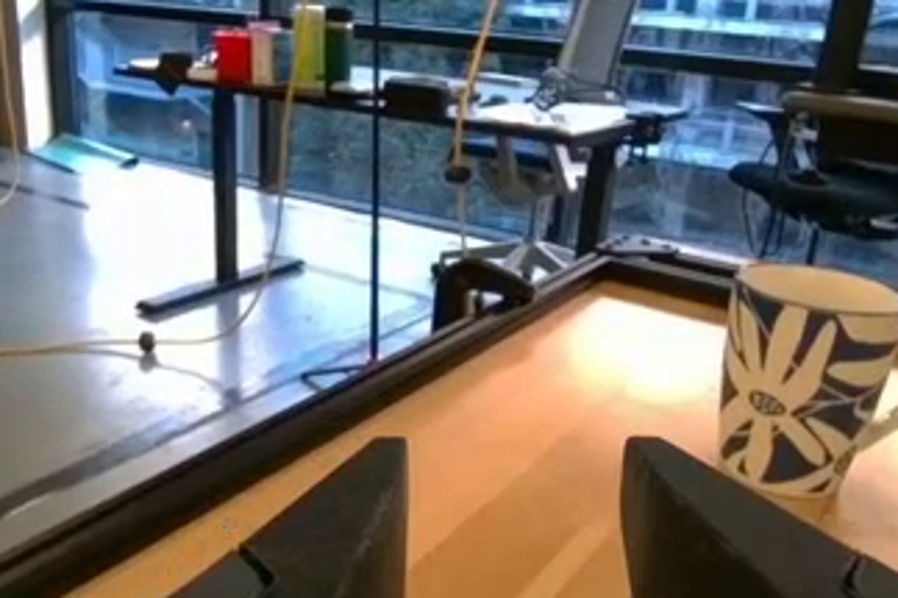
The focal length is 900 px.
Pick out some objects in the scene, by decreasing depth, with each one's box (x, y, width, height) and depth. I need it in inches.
red canister: [214, 28, 39, 55], 95.8 in
green bottle: [323, 6, 30, 83], 92.9 in
yellow container: [295, 6, 30, 80], 92.0 in
standing desk: [117, 58, 572, 259], 80.7 in

